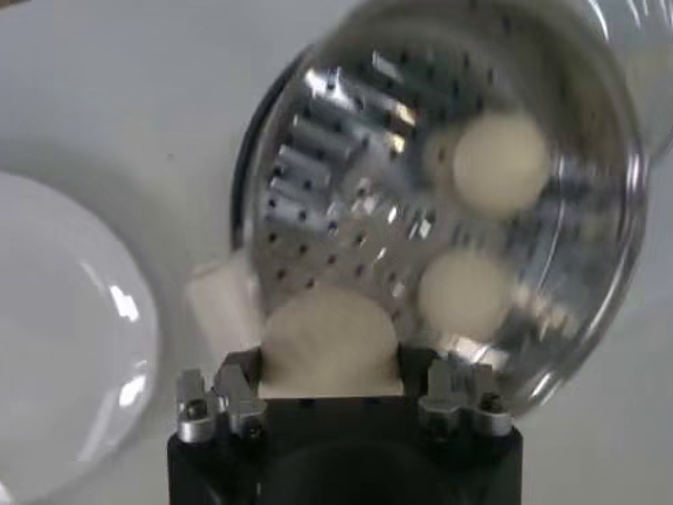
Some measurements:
1. What is the distance between the camera and the point at (x=95, y=201)? (Unit: m) Number only.
0.421
2. bun visible? Return a boolean.
True
3. how far is the point at (x=18, y=158) from the point at (x=540, y=305) in real life
(Unit: m) Number only.
0.473
